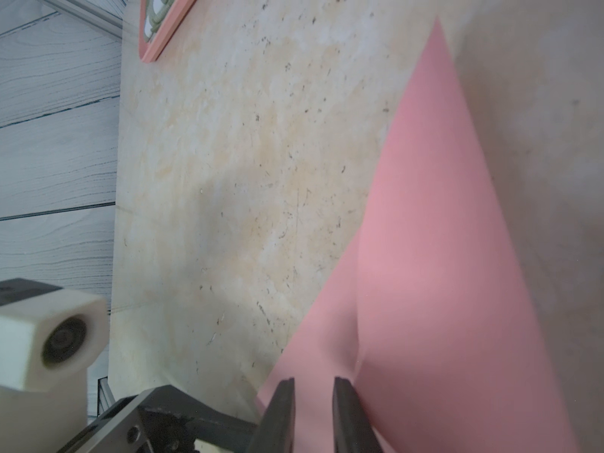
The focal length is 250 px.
Operator: Depth estimate for the spot at pixel x=330, y=334, please.
Robot: 4.2 inches or so.
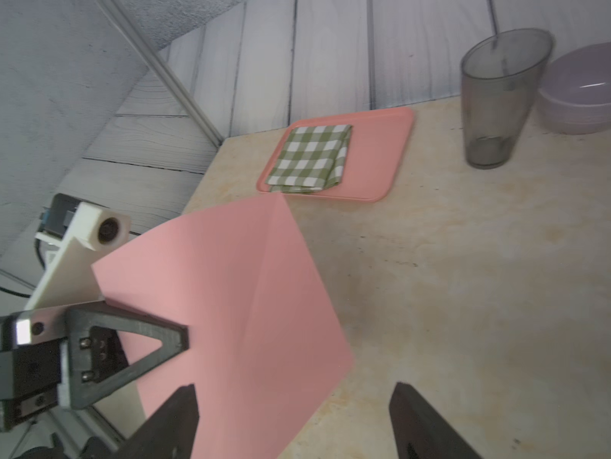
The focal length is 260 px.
Operator: Depth estimate for the lilac plastic bowl at pixel x=602, y=91, please.
Robot: 14.5 inches or so.
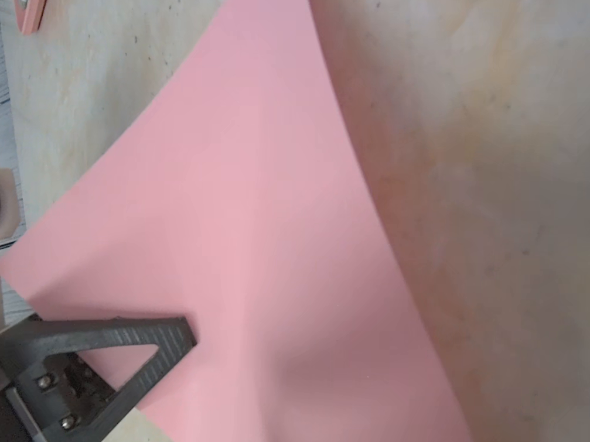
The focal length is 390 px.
Operator: Depth estimate for the spot at pixel x=464, y=96, please.
Robot: 3.6 inches or so.
